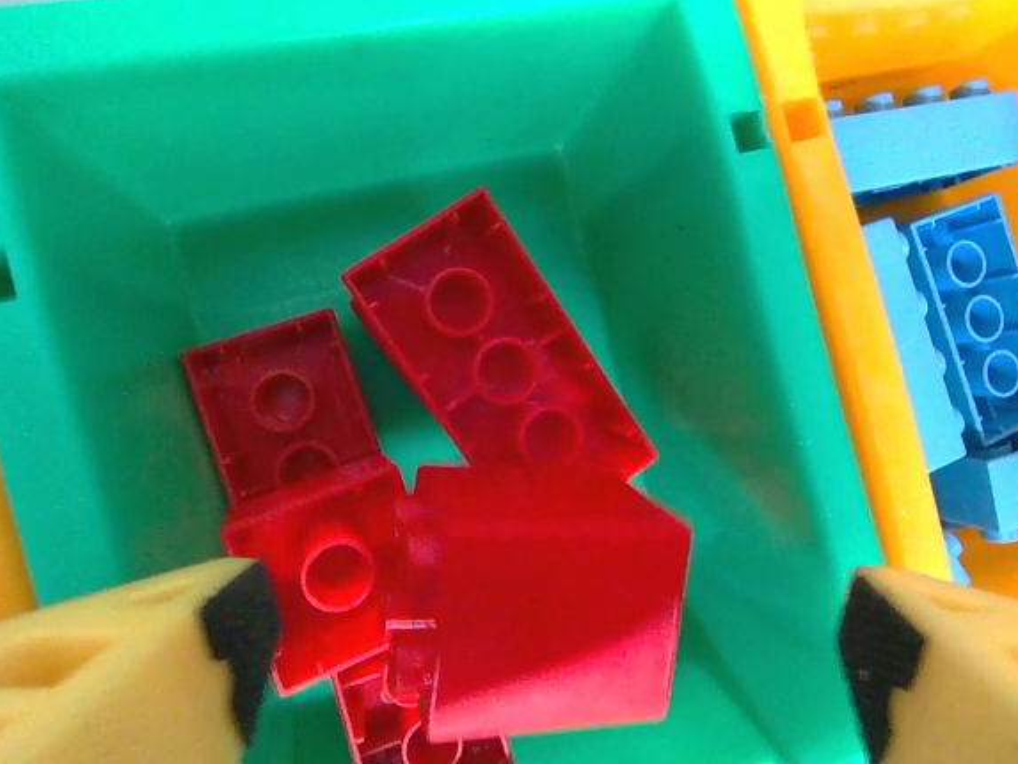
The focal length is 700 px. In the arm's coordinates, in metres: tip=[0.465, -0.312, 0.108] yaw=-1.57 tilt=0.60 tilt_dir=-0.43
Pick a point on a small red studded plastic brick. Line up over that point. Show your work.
Small red studded plastic brick: pixel (457, 302)
Where the gripper would land: (547, 590)
Gap right in the picture ≈ -0.008 m
Gap up in the picture ≈ 0.045 m
Picture right, in the arm's axes = (cos(yaw), sin(yaw)) = (cos(-1.57), sin(-1.57)) = (0.001, -1.000)
Picture up, in the arm's axes = (-sin(yaw), cos(yaw)) = (1.000, 0.001)
Move = gap right × picture right + gap up × picture up = -0.008 × (0.001, -1.000) + 0.045 × (1.000, 0.001) = (0.045, 0.008) m
New position = tip + move = (0.465, -0.312) + (0.045, 0.008) = (0.510, -0.304) m
Distance to move = √(0.045² + 0.008²) = 0.046 m
Lined up to begin with (within 0.02 m)? 0.046 ≥ 0.02, so no
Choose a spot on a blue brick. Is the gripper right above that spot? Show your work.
Blue brick: pixel (922, 365)
Where the gripper would land: (547, 590)
Gap right in the picture ≈ 0.108 m
Gap up in the picture ≈ 0.036 m
Picture right, in the arm's axes = (cos(yaw), sin(yaw)) = (cos(-1.57), sin(-1.57)) = (0.001, -1.000)
Picture up, in the arm's axes = (-sin(yaw), cos(yaw)) = (1.000, 0.001)
Move = gap right × picture right + gap up × picture up = 0.108 × (0.001, -1.000) + 0.036 × (1.000, 0.001) = (0.036, -0.108) m
New position = tip + move = (0.465, -0.312) + (0.036, -0.108) = (0.501, -0.420) m
Distance to move = √(0.036² + (-0.108)²) = 0.114 m
Lined up (within 0.02 m)? 0.114 ≥ 0.02, so no
